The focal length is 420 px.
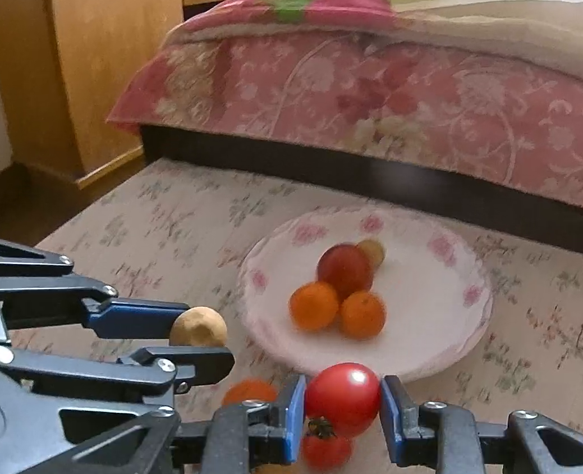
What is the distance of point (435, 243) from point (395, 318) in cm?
8.0

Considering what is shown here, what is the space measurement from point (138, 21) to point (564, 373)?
992mm

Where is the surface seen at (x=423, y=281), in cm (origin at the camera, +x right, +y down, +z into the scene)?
(10.3, 3.4, 31.5)

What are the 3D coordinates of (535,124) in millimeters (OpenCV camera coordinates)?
(208, -105, 312)

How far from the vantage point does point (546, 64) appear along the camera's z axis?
0.30 m

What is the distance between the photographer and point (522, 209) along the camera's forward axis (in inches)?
13.51

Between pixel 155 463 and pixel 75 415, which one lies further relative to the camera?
pixel 75 415

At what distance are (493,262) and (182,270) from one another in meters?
0.28

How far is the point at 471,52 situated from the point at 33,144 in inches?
40.40

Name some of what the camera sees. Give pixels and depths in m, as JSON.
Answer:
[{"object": "red apple", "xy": [345, 268], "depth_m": 0.292}, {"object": "floral-cloth table", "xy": [572, 324], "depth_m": 0.270}, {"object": "pink quilt", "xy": [449, 89], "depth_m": 0.345}, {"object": "small brown fruit", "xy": [373, 251], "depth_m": 0.323}, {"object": "red tomato", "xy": [343, 399], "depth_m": 0.126}, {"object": "wooden cabinet", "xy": [73, 66], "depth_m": 0.731}]

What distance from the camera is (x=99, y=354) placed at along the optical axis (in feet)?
0.95

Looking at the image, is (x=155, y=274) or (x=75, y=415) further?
(x=155, y=274)

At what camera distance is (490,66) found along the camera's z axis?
32.6cm

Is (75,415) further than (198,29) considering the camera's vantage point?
No

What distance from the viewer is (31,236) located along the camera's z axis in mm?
915

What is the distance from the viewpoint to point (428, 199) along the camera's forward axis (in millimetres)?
391

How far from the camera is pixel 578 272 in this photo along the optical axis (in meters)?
0.31

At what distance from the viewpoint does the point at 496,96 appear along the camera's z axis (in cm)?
32.4
